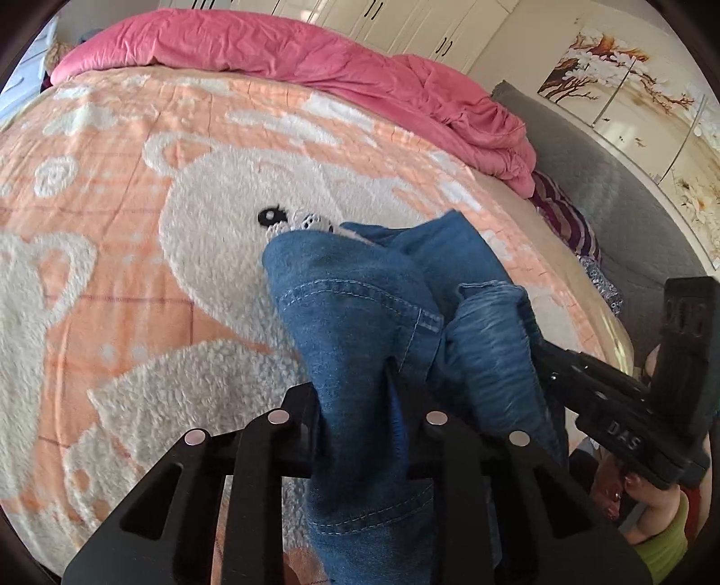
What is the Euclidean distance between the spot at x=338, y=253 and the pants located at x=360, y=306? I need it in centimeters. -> ~3 centimeters
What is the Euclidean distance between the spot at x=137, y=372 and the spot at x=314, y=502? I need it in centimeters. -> ~10 centimeters
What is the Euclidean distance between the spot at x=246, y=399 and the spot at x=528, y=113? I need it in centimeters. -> ~220 centimeters
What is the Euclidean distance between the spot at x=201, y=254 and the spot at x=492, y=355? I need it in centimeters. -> ~18 centimeters
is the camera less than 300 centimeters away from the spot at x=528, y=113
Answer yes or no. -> yes
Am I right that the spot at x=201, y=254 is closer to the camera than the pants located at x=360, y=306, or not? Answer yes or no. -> no
